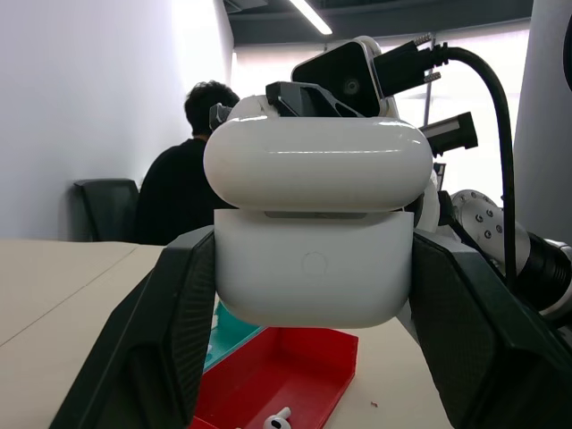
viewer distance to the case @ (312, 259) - 84 millimetres
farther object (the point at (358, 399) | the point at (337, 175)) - the point at (358, 399)
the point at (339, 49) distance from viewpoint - 174 millimetres
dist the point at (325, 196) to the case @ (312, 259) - 16 millimetres
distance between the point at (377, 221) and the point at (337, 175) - 17 millimetres
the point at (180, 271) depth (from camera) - 71 millimetres
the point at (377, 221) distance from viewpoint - 86 millimetres
